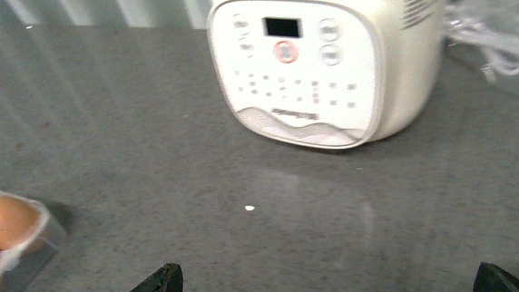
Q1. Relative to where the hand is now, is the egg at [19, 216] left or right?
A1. left

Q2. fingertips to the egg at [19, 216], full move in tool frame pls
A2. 230 mm left, 93 mm down, 167 mm forward

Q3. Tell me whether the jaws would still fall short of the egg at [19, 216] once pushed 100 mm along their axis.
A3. yep

